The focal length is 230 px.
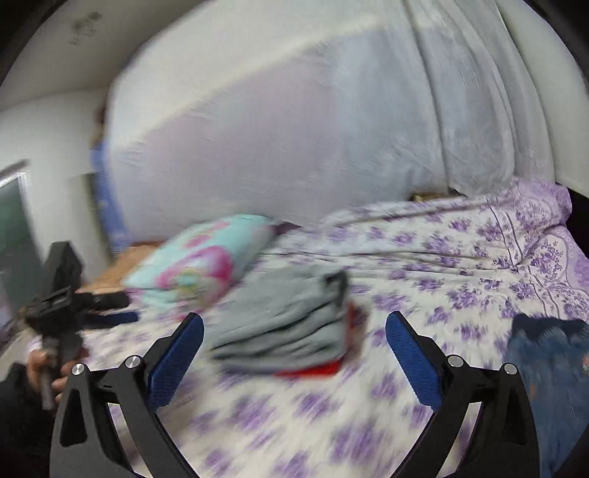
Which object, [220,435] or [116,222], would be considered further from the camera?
[116,222]

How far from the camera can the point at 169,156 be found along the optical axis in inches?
31.22

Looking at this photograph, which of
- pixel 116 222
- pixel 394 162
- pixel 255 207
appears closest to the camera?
pixel 394 162

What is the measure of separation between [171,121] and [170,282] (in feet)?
2.238

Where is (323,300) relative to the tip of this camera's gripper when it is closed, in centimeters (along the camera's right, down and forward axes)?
(4.0, 3.4, 18.4)

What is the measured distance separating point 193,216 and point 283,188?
427 millimetres

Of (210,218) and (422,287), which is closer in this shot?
(422,287)

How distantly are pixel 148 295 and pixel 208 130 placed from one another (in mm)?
611

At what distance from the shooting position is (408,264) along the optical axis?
0.491m

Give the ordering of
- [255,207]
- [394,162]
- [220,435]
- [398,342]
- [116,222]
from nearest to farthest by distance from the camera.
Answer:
[398,342] < [220,435] < [394,162] < [255,207] < [116,222]

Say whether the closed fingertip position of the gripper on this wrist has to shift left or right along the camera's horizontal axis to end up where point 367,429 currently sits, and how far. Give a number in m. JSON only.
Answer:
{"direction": "right", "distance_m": 0.091}

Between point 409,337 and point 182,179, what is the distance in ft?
3.157

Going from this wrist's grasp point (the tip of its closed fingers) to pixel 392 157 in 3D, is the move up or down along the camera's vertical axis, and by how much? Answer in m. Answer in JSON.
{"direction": "up", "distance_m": 0.292}

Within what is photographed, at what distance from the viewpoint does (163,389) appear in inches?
2.52

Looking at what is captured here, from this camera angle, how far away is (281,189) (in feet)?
2.457

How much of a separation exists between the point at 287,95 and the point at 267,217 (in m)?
0.436

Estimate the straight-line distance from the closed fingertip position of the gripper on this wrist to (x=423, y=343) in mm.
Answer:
74

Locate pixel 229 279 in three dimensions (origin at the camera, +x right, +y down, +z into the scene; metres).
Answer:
(-0.178, 0.078, 0.605)

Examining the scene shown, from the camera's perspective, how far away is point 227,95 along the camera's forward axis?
64.0cm

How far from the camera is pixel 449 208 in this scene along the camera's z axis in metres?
0.494

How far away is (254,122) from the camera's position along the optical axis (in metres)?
0.663

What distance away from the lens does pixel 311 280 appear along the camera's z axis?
0.351 metres

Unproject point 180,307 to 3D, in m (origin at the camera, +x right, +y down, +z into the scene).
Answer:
(-0.282, 0.141, 0.506)

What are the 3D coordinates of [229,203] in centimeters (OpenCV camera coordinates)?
(-24.3, -17.9, 83.1)

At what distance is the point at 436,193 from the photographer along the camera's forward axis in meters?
0.537

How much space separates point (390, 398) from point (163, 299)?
1.901 ft
